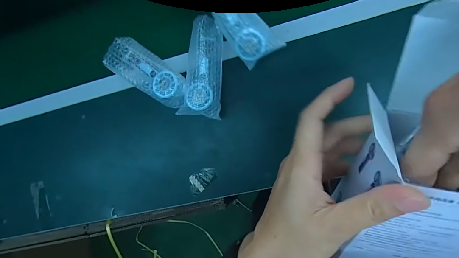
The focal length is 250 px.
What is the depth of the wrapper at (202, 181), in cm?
57.1
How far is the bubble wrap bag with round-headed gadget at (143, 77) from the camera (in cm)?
54.2
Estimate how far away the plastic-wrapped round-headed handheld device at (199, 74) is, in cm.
50.1
